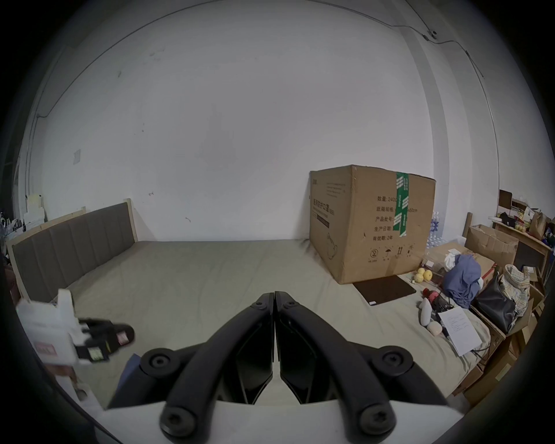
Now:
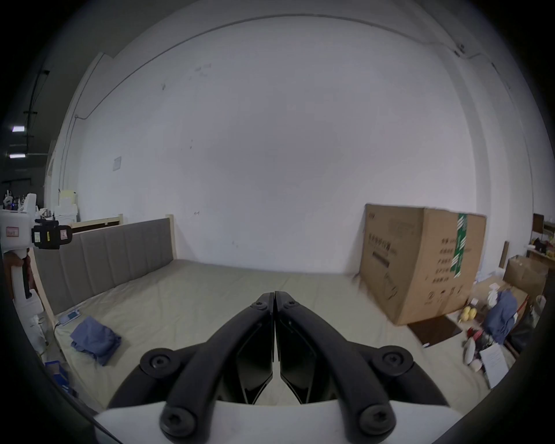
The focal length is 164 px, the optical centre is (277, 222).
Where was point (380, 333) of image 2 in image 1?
[321, 290]
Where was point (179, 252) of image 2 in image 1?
[139, 234]
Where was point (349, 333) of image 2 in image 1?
[290, 290]
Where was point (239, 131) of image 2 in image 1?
[187, 110]
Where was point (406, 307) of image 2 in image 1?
[347, 264]
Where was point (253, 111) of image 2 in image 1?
[200, 90]
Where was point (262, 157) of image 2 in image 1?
[208, 133]
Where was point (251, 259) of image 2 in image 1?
[205, 232]
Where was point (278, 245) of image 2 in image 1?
[227, 216]
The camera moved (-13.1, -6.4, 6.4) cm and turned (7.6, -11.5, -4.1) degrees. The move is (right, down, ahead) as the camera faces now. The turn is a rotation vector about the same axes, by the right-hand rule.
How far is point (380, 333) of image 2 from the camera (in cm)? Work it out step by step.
Match in image 1: (321, 290)
Lens distortion: too large to triangulate
Depth ≈ 46.3 cm
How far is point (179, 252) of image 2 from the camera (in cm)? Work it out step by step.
Match in image 1: (139, 234)
Lens distortion: too large to triangulate
Depth ≈ 125.4 cm
